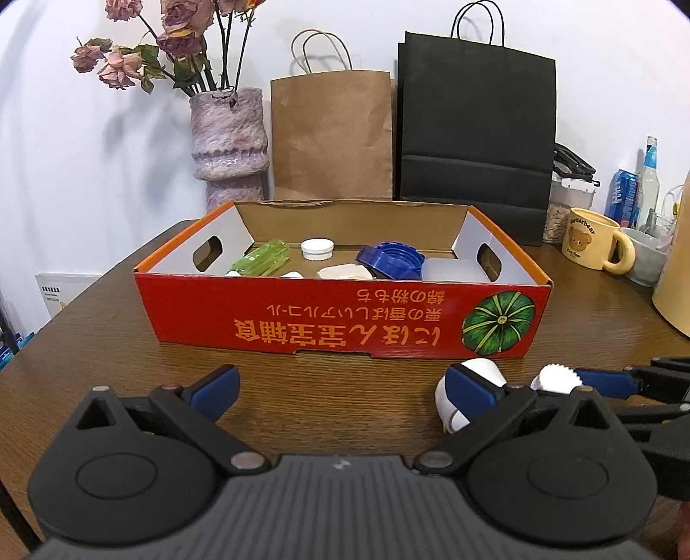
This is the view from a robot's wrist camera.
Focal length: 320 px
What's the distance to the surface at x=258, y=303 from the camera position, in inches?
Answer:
8.7
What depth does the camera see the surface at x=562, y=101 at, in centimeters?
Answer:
44.4
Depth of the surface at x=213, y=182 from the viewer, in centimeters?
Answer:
48.1
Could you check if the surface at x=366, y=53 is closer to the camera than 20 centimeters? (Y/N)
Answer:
N
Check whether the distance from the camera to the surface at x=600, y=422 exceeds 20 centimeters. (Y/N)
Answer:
N
